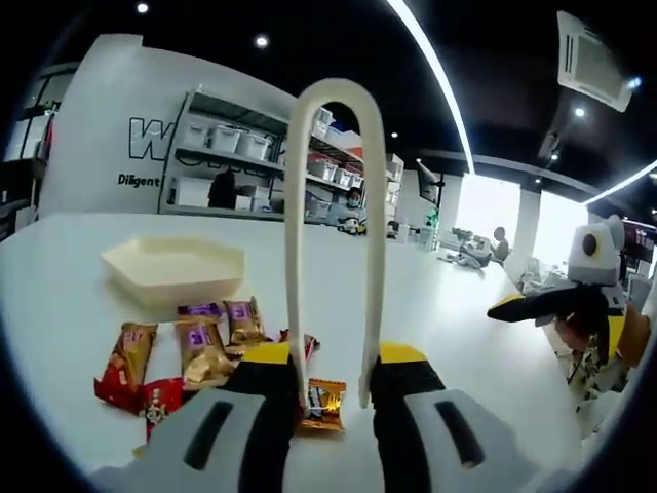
The distance between the lens and the surface at (352, 212) is 247.9 cm.
From the viewpoint of this photo, the surface at (207, 119) is 184.9 cm away.
The camera sees the surface at (342, 172) at a depth of 299.4 cm.
By my estimate, the wrapped snack bars at (176, 354) are 11.3 cm from the camera.
Along the camera's viewing axis, the surface at (359, 343) is 19.3 cm out.
Along the camera's viewing axis, the surface at (348, 167) is 375.8 cm out.
Measured from the camera, the small orange wrapped candy at (324, 405) is 10.1 cm away.
